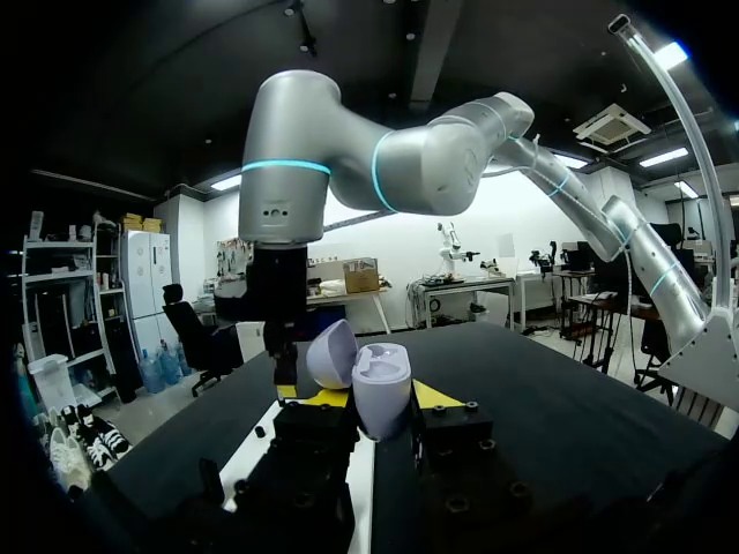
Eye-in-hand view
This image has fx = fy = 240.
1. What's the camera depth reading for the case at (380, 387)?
Approximately 0.09 m
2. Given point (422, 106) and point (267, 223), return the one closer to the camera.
Point (267, 223)
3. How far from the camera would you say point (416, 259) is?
Approximately 3.09 m
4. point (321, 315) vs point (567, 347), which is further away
Point (321, 315)
